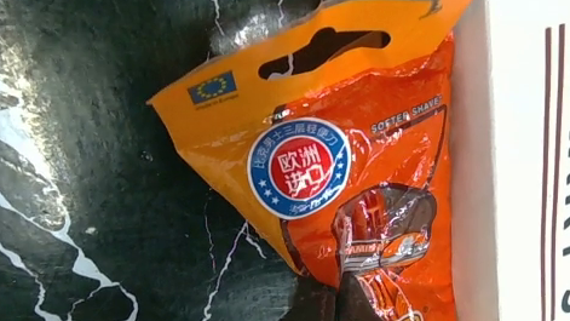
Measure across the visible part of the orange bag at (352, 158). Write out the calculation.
Physical size ≈ 7.2 cm
Endpoints: (178, 149), (449, 164)
Size in the image = √((449 - 178)² + (164 - 149)²) = 271 px
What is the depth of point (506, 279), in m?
0.144
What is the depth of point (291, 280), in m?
0.157
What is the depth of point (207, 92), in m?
0.102
